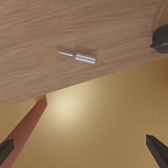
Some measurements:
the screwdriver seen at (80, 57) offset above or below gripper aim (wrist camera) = 0.048 m up
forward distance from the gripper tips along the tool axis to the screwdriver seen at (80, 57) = 0.295 m
